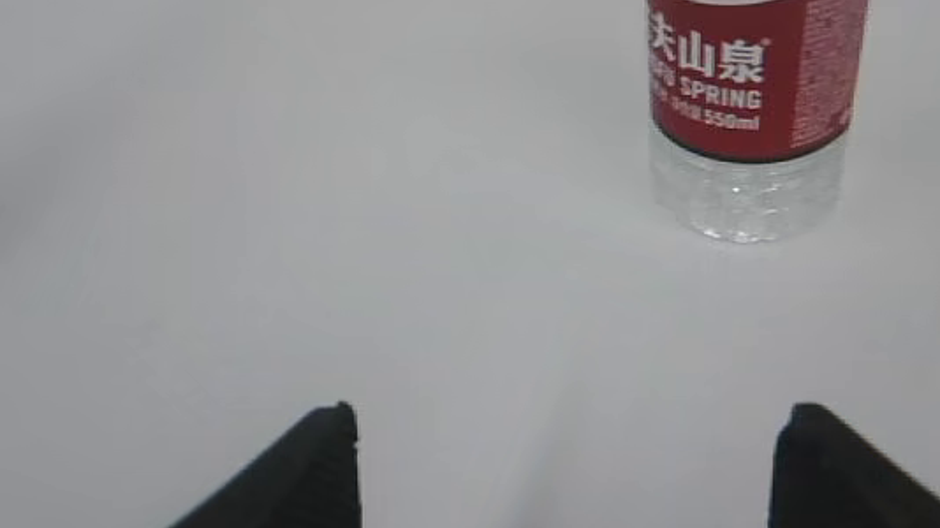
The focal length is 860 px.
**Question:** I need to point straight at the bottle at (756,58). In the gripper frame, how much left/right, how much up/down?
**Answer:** 55 mm right / 26 mm up.

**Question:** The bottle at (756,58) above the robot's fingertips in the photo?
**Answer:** Yes.

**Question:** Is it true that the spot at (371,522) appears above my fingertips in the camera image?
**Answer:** No.

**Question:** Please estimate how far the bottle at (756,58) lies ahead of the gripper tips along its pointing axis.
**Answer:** Approximately 131 mm.

